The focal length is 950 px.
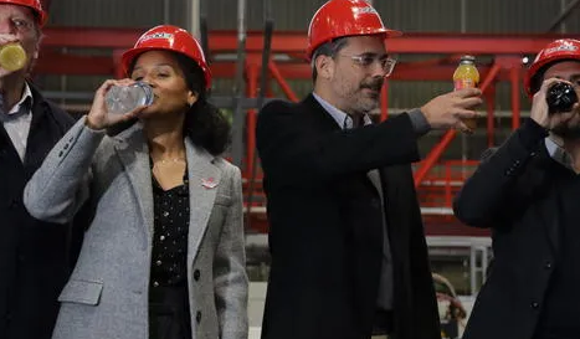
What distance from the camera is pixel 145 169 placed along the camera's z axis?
2829 millimetres

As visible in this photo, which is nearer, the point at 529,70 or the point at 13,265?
the point at 13,265

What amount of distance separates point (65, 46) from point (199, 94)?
10114mm

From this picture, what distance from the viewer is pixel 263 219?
12582mm

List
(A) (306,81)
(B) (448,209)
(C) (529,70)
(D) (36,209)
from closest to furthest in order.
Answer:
(D) (36,209) → (C) (529,70) → (B) (448,209) → (A) (306,81)

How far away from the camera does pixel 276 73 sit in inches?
464

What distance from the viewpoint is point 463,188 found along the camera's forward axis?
299cm

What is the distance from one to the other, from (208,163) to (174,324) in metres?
0.53

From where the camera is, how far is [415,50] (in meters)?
12.0

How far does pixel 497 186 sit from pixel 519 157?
0.12 m

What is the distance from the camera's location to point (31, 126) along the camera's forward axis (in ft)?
9.14

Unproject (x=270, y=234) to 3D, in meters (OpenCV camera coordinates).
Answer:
(-0.06, 0.20, 2.90)

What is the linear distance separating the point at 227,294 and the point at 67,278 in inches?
19.6

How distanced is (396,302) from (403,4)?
14.7 m

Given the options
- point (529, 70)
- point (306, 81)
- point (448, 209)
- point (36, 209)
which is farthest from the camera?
point (306, 81)

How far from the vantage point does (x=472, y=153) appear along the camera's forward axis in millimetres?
16700

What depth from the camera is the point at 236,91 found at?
27.5ft

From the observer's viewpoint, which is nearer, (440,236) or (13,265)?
(13,265)

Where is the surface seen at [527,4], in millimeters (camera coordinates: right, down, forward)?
(4248, -2958, 17136)

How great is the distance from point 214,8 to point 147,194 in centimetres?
1441

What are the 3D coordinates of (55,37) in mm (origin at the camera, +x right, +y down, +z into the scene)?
(-3141, -1762, 12751)

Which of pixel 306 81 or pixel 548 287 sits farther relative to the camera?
pixel 306 81

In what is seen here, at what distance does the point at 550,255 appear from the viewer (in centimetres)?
293
